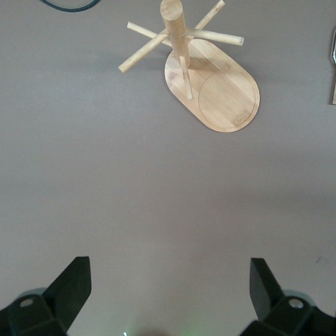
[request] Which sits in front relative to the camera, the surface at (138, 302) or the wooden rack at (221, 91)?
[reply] The wooden rack at (221, 91), by the look of it.
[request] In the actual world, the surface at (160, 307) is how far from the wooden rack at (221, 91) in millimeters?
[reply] Somewhere around 539 mm.
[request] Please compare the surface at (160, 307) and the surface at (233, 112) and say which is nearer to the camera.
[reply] The surface at (233, 112) is the nearer one.
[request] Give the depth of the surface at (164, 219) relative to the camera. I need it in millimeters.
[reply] About 634 mm from the camera.
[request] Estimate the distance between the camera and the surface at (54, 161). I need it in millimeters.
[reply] Somewhere near 634 mm.
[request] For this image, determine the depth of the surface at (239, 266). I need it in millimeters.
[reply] It's 637 mm away.
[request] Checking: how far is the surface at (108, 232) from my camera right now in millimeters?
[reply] About 653 mm from the camera.
